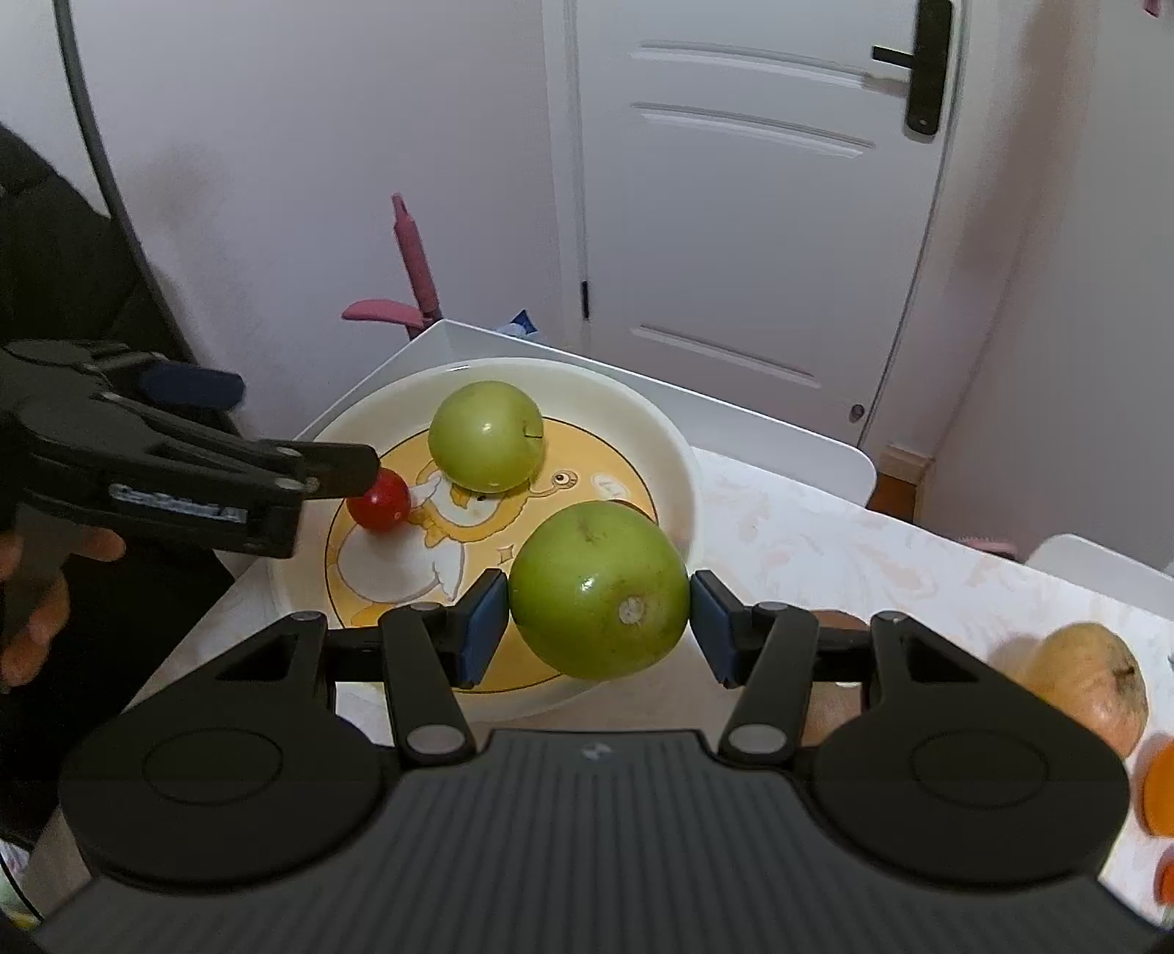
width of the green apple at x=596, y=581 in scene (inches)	1.7
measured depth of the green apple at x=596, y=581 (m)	0.121
